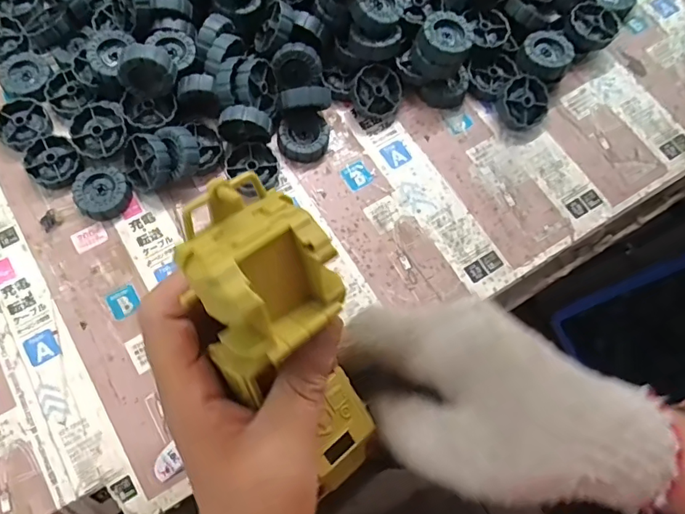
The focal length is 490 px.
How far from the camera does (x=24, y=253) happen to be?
32.1cm

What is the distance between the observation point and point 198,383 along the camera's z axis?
0.205m

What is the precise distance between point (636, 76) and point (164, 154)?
0.382 meters

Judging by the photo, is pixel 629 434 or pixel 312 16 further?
pixel 312 16

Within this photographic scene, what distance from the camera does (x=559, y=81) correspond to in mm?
409

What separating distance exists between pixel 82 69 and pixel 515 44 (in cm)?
34.0

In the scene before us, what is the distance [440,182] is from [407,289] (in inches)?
3.54

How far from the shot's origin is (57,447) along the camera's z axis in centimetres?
28.7

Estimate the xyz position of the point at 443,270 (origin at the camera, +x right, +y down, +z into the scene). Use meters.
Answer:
(0.071, 0.010, 0.358)

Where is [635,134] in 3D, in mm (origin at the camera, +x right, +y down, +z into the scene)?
(226, -96, 409)

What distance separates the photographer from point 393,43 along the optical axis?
368 mm

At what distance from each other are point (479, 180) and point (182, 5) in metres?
0.258

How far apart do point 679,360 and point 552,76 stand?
82.1 centimetres

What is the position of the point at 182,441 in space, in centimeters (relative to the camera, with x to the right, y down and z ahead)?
(-7.0, 8.0, 20.7)

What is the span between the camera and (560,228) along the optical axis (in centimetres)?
38.0

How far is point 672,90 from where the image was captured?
42.6cm

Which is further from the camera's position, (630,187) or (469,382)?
(630,187)

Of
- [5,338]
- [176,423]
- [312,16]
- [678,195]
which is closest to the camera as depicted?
[176,423]

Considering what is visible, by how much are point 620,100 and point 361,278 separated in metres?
0.260

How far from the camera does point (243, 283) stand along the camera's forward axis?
16.9cm

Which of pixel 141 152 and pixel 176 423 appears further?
pixel 141 152

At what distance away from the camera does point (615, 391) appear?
9.84 inches

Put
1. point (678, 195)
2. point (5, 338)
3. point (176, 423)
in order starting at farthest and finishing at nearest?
point (678, 195), point (5, 338), point (176, 423)
